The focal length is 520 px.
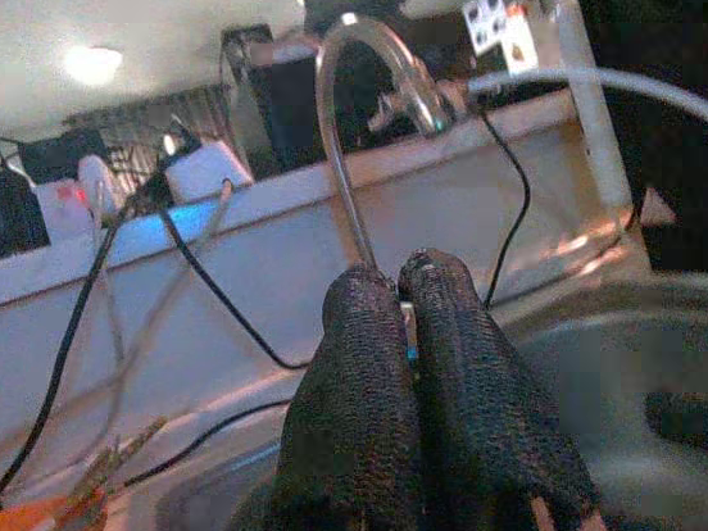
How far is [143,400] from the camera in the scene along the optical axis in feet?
1.58

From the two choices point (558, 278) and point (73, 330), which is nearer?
point (73, 330)

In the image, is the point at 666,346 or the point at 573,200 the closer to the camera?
the point at 666,346

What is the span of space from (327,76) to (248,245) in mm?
179

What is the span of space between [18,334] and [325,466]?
0.47m

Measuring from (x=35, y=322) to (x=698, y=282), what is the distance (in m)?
0.62

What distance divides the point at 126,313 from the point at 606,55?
541 mm

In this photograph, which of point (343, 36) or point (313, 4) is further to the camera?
point (313, 4)

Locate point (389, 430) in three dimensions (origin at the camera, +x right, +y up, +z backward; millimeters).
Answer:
(4, -19, -61)

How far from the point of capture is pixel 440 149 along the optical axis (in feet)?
1.90

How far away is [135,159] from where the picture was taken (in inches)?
21.16

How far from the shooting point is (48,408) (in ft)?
1.31

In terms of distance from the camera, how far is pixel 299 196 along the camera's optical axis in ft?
1.73

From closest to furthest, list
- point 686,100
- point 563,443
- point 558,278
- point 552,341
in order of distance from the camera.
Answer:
point 563,443 < point 686,100 < point 552,341 < point 558,278

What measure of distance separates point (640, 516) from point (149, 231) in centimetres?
52.9

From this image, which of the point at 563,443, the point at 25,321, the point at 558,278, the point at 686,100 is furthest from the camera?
the point at 558,278

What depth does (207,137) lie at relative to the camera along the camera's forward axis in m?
0.48

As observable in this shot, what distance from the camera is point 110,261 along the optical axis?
462 millimetres

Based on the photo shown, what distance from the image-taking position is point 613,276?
1.973 ft

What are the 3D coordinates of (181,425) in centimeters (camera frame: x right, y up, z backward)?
(-16.5, -15.3, -49.6)

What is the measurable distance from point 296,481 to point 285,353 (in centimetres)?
47.5

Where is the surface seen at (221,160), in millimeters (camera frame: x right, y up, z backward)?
(-123, 97, -477)

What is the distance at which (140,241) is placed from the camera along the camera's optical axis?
1.539 ft
